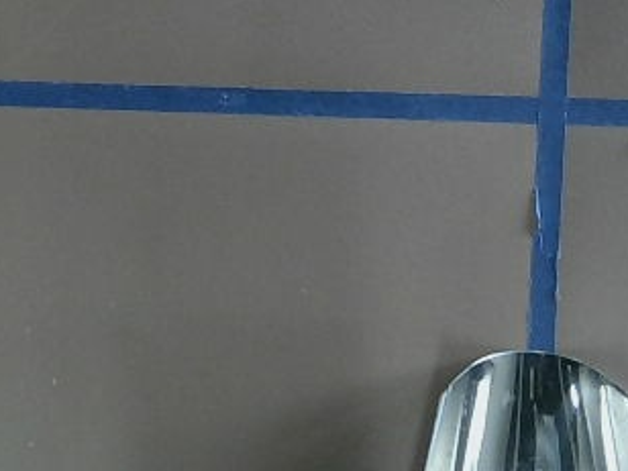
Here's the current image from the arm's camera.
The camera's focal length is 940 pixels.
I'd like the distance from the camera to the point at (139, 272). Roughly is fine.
0.37m
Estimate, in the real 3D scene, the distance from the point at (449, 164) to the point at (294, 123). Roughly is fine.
0.06m
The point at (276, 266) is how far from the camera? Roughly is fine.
0.36m
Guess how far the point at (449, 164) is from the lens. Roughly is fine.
0.35m
